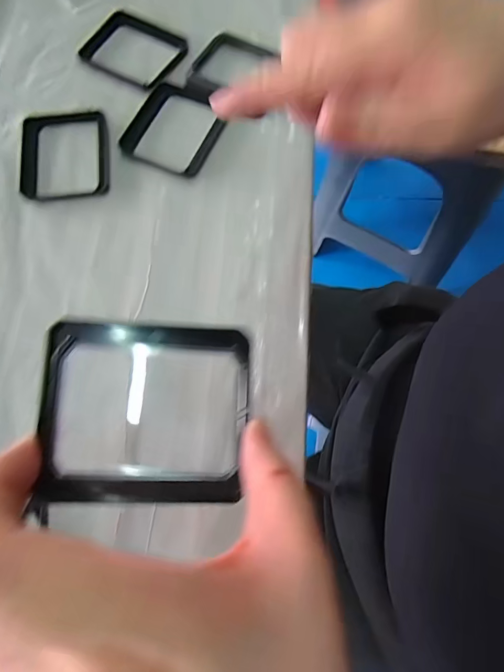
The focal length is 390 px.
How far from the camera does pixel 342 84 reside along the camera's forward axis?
0.15 meters

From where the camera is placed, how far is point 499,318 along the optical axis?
0.699 feet

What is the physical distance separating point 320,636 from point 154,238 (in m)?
0.26

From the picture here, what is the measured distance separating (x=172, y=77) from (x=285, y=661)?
39.4 cm

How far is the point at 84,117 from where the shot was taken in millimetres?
324

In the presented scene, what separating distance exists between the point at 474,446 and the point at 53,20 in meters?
0.49

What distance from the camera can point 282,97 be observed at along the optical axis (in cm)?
16.4

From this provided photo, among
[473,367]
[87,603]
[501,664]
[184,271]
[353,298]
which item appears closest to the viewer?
[87,603]

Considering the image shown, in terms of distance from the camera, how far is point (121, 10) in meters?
0.36

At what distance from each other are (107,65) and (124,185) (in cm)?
13.2

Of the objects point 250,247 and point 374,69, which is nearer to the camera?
point 374,69

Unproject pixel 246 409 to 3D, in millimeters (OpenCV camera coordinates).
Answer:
(-2, 30, 158)

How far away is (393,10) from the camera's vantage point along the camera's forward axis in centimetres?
15.0

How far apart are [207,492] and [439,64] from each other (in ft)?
0.61

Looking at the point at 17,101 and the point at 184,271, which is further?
the point at 17,101

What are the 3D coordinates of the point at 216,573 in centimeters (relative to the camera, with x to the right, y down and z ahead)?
(-1.0, 6.4, 10.5)

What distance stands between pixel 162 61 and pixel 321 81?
25.8 cm

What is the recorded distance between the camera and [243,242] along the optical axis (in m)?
0.29

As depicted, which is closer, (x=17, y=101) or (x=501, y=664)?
(x=501, y=664)

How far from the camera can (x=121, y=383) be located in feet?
0.52

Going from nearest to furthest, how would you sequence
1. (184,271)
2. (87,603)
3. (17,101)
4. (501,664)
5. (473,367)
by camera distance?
1. (87,603)
2. (501,664)
3. (473,367)
4. (184,271)
5. (17,101)

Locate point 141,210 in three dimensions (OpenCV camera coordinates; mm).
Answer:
(-83, -94, 294)

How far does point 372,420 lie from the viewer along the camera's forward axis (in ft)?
1.09
